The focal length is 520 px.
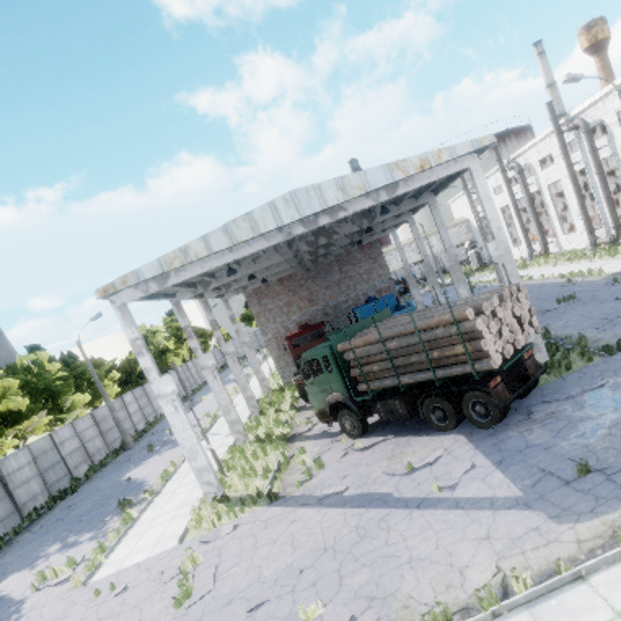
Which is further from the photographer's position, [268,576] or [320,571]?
[268,576]

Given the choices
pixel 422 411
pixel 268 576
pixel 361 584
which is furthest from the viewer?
pixel 422 411

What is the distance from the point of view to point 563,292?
99.1 feet

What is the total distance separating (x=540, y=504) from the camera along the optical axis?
31.1 ft

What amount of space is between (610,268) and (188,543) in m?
29.5

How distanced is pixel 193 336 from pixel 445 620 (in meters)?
20.0

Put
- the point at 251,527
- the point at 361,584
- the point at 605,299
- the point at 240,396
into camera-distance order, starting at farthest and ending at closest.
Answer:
the point at 240,396 > the point at 605,299 > the point at 251,527 > the point at 361,584

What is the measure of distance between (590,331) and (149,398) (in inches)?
1752

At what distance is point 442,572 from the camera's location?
866cm

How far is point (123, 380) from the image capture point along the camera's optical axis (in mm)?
62329

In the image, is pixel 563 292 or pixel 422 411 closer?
pixel 422 411

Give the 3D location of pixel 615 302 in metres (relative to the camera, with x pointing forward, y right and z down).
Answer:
(22.49, 14.14, -0.39)

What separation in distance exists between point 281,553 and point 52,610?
777cm

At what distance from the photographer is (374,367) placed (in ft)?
54.9

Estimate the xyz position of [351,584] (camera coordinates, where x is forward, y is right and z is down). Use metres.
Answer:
(9.81, 0.81, 5.40)

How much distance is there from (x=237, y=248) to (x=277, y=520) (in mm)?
9018

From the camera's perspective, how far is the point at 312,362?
34.1 metres

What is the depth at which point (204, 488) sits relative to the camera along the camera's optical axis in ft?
61.5

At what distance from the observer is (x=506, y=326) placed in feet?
46.6

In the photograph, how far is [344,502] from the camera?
13813 mm

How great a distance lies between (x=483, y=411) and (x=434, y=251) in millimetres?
64881

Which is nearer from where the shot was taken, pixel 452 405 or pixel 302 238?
pixel 452 405

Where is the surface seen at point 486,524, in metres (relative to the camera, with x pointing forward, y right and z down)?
(9.68, 3.52, 4.28)
